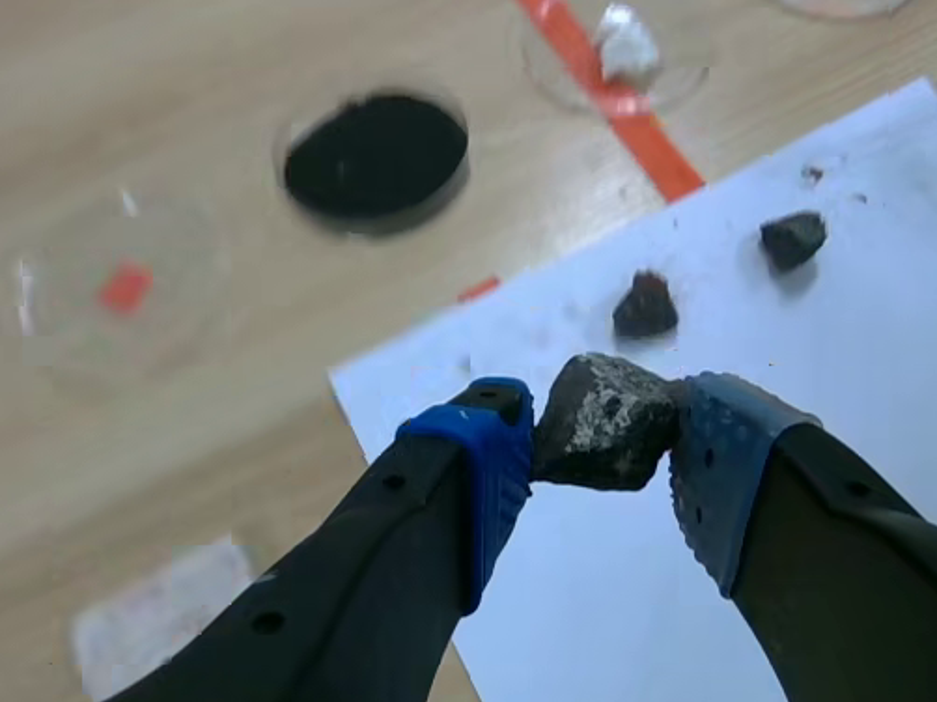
**Looking at the mineral, how wide is it in cm?**
2.4 cm

**What distance separates the streak plate from the camera in cm?**
24.6 cm

**Please report the distance between the lens and the mineral. Report lengths in cm.**
12.5 cm

